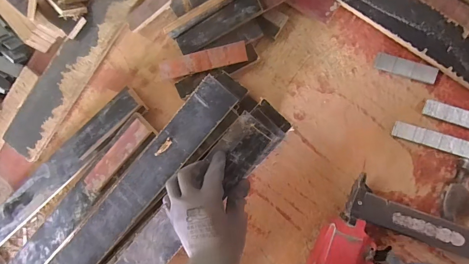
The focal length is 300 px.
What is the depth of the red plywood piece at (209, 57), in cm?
54.3
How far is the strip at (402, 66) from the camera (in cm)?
51.3
